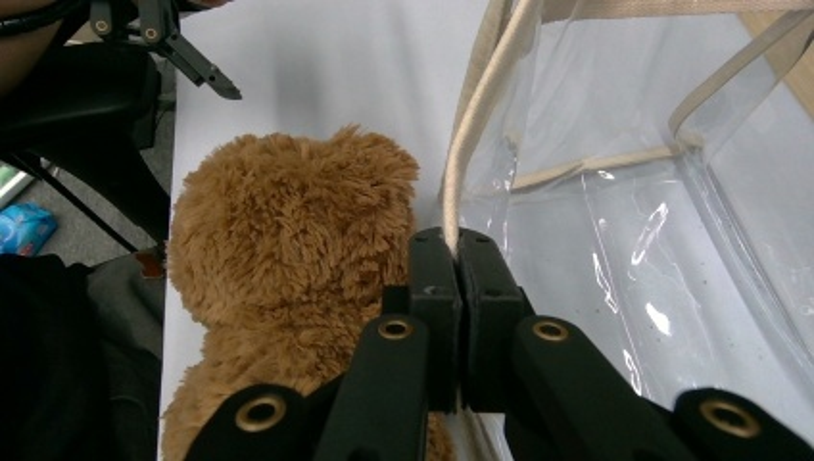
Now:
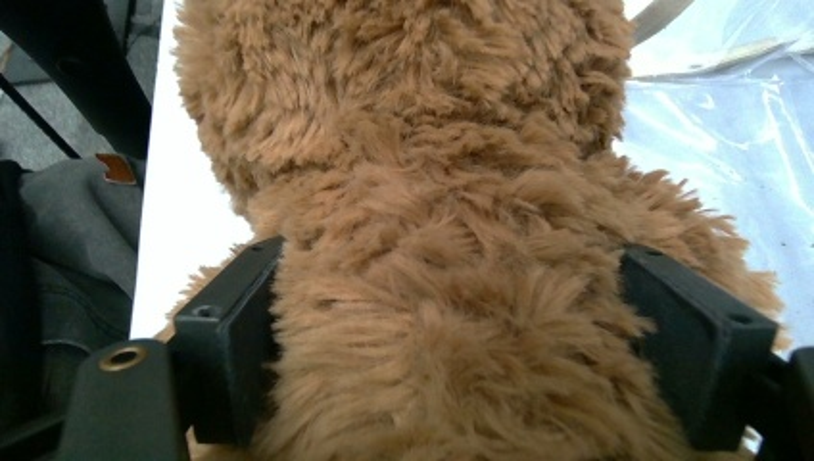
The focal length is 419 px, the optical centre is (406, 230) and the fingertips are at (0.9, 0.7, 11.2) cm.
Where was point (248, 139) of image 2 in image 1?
[201, 309]
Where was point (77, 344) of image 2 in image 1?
[132, 398]
